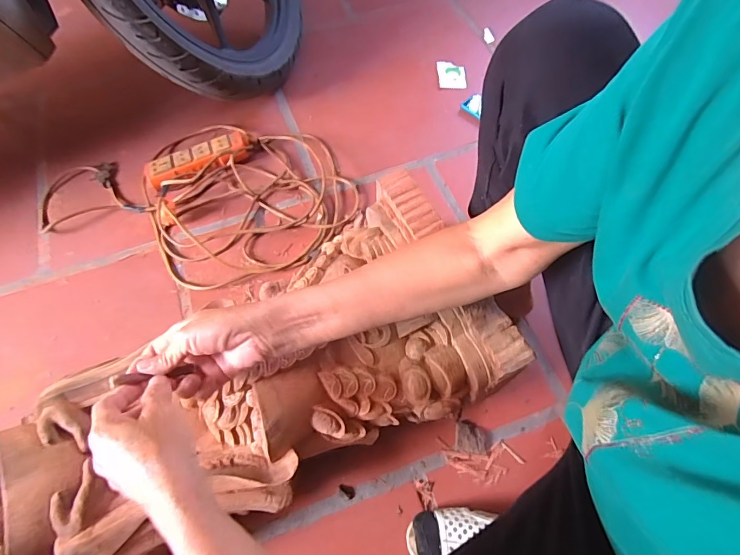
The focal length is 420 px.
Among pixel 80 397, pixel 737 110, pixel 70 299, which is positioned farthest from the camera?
pixel 70 299

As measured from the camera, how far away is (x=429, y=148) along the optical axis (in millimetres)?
892

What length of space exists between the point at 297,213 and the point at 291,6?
491 mm

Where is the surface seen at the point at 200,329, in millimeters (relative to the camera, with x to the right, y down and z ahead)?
(-151, 46, 377)

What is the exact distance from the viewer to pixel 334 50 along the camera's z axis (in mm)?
1020

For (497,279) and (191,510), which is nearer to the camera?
(191,510)

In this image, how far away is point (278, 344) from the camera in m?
0.392

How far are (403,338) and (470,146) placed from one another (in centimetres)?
52.3

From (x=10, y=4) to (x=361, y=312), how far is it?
66.9 centimetres

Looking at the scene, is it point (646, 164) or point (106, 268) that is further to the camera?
point (106, 268)

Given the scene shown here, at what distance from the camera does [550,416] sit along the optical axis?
2.004ft

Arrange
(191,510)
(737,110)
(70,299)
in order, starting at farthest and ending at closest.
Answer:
(70,299), (191,510), (737,110)

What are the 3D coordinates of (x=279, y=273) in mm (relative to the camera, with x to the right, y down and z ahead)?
(-158, -7, 737)

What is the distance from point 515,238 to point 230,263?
55.1 cm

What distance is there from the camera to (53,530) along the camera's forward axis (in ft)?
1.393

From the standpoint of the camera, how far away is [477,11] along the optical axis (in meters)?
1.135

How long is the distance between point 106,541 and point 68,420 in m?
0.135

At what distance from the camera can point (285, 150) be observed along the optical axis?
86.9cm

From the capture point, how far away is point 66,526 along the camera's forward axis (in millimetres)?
424

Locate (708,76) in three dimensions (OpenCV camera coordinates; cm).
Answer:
(16.1, -9.5, 20.1)

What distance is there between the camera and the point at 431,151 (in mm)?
889

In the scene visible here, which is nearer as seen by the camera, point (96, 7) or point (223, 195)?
point (96, 7)

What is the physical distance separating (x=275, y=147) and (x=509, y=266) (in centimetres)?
63.8
